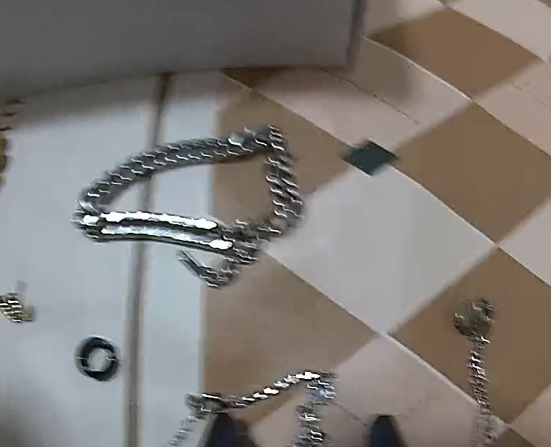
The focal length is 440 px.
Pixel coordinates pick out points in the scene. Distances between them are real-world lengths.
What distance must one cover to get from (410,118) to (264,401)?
0.11m

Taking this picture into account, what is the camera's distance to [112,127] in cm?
15.9

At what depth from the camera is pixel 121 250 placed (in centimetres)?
14.0

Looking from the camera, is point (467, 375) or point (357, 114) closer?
point (467, 375)

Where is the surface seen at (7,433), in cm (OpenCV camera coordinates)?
(-9.4, 6.6, 11.9)

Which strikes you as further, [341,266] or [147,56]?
[147,56]

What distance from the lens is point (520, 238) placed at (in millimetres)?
134

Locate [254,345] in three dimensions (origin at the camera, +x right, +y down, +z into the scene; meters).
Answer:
(-0.006, 0.036, 0.127)

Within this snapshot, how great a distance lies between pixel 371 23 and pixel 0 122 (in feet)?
0.54

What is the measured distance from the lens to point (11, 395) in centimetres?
12.4

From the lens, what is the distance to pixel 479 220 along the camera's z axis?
138mm

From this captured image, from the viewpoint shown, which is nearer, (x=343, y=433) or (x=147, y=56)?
(x=343, y=433)

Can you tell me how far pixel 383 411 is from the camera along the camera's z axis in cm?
11.7

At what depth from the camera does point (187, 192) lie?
5.77 inches

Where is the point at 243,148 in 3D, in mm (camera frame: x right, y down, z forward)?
(-11, -26, 150)

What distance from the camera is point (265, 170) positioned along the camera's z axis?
14.8cm

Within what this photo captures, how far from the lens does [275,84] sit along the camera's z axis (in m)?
0.16

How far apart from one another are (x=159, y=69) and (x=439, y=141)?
0.361ft

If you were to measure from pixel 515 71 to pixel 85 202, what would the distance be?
17.7cm

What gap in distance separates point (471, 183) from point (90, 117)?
0.14 metres

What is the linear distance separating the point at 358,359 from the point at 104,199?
100 mm
